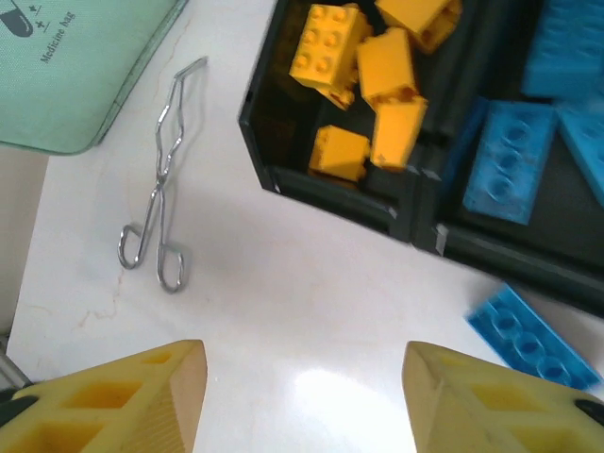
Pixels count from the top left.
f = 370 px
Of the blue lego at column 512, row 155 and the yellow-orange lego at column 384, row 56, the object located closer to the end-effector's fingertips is the blue lego.
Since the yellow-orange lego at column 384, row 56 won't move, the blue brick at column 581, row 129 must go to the left in the image to meet it.
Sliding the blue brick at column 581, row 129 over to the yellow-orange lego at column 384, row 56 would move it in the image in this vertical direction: up.
